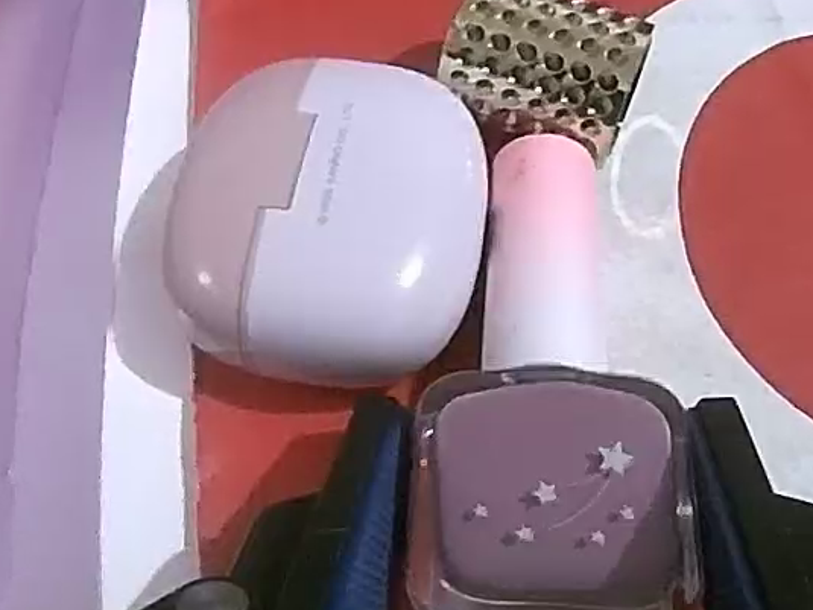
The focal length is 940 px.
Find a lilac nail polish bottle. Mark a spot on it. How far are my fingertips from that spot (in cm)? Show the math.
Where the fingertips would meet: pixel (538, 433), depth ≈ 13.1 cm
Lilac nail polish bottle: pixel (552, 545), depth ≈ 10.0 cm
Ahead = object depth − fingertip depth = 10.0 − 13.1 = -3.1 cm
Right of the fingertips ≈ 0.2 cm
Down from the fingertips ≈ 0.5 cm
Straight-line distance = √(ahead² + right² + down²) = √((-3.1)² + 0.2² + 0.5²) = 3.1 cm
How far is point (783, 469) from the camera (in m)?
0.132
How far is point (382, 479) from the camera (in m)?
0.102
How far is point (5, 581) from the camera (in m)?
0.107
